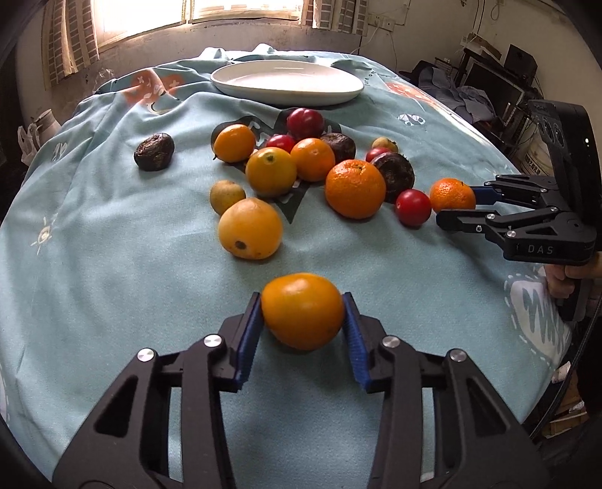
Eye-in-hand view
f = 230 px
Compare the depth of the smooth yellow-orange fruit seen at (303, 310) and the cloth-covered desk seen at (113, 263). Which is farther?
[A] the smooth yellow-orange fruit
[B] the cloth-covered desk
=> B
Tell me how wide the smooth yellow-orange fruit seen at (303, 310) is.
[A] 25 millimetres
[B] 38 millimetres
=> B
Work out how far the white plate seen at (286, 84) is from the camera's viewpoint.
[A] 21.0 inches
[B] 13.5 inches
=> B
